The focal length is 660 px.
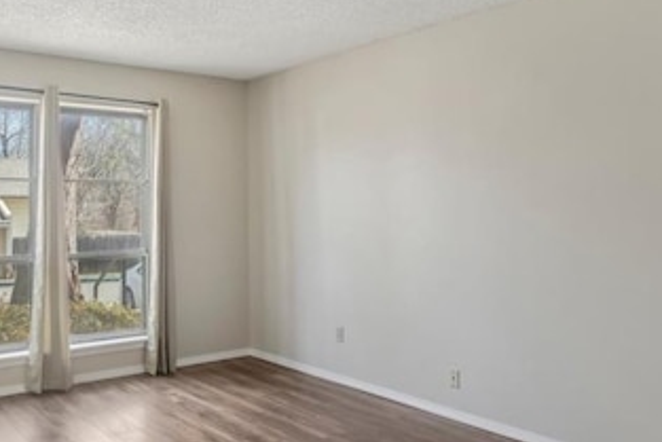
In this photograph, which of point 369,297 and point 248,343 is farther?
point 248,343

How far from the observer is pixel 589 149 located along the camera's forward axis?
3.66 m

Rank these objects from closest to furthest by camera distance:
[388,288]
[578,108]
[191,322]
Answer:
[578,108], [388,288], [191,322]

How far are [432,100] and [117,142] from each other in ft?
8.72

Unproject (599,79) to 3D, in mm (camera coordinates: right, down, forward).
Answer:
(1400, -748, 3616)

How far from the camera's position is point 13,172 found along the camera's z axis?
15.7ft

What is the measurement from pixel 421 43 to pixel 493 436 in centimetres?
255

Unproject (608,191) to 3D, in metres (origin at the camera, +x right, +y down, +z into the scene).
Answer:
(1.43, -0.16, 3.58)

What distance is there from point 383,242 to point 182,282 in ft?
6.27

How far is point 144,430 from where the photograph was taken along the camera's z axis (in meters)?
3.94

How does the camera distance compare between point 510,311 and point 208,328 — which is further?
point 208,328

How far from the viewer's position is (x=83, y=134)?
5195mm

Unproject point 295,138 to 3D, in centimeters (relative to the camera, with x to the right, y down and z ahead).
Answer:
(-32, -70, 557)

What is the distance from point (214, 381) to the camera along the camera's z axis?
5137 millimetres

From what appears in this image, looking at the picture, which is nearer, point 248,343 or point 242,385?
point 242,385

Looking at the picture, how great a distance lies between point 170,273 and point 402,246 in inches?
79.3

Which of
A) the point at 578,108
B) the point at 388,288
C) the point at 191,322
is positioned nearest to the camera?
the point at 578,108

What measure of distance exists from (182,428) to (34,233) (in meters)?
1.97

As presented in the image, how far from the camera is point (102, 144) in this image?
531cm

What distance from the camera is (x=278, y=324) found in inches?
228

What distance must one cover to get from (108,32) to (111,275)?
2.07m

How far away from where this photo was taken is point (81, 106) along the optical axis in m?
5.11

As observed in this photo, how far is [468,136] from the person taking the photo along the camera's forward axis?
13.9ft
